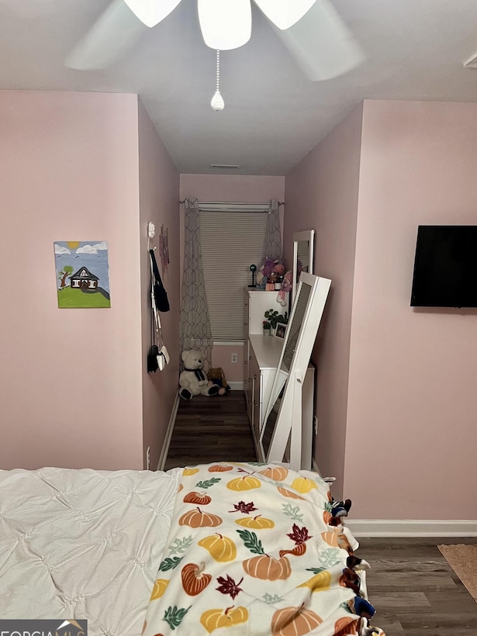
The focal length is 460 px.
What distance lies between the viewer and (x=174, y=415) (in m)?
4.64

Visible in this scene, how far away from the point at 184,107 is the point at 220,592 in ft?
7.87

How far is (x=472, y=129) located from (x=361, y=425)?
1748mm

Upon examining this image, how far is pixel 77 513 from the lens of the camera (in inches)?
67.7

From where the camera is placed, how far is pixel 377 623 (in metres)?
2.11

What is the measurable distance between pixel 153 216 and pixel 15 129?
93cm

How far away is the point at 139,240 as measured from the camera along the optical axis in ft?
8.32

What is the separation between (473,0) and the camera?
1437 millimetres

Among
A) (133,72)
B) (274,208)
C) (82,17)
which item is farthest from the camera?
(274,208)

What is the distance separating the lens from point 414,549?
104 inches

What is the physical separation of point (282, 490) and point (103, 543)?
671mm

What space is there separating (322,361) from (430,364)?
0.80m

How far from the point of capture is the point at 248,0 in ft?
3.66

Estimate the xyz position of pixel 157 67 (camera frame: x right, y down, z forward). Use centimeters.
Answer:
(-36, -110, 202)

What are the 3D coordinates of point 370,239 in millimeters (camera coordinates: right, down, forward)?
(725, -433, 2538)

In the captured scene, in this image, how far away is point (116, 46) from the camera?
5.97 ft

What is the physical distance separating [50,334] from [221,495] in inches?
56.3

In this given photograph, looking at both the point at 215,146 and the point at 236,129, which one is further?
the point at 215,146

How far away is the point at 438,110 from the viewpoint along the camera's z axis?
2.48 meters

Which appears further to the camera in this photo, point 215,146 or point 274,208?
point 274,208

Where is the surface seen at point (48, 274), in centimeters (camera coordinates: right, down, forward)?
(-104, -24, 253)

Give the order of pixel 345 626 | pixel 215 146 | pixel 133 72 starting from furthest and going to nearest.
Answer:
pixel 215 146, pixel 133 72, pixel 345 626

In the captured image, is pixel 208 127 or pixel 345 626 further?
pixel 208 127
